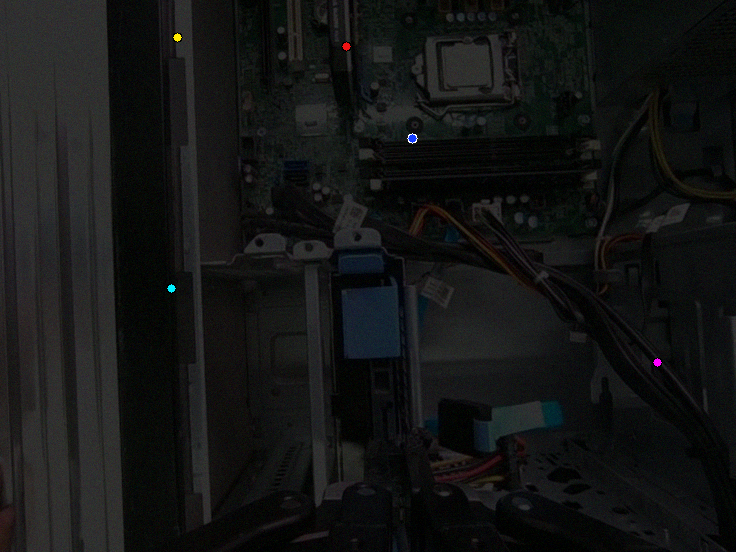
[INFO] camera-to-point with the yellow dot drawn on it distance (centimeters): 16.0
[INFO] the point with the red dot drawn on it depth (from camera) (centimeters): 24.6
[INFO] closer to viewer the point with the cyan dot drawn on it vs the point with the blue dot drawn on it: point with the cyan dot drawn on it
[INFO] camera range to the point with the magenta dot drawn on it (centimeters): 21.6
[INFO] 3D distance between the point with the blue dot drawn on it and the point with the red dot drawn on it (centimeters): 8.4
